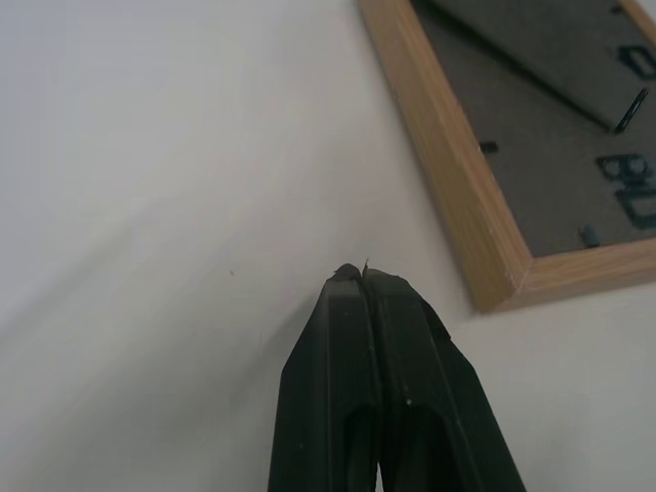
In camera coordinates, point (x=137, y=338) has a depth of 0.10 m.
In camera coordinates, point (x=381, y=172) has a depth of 0.13 m.
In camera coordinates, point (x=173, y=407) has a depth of 0.10 m.
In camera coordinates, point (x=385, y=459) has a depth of 0.06 m.
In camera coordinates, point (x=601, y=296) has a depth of 0.12 m.
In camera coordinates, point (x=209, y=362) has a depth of 0.10 m.
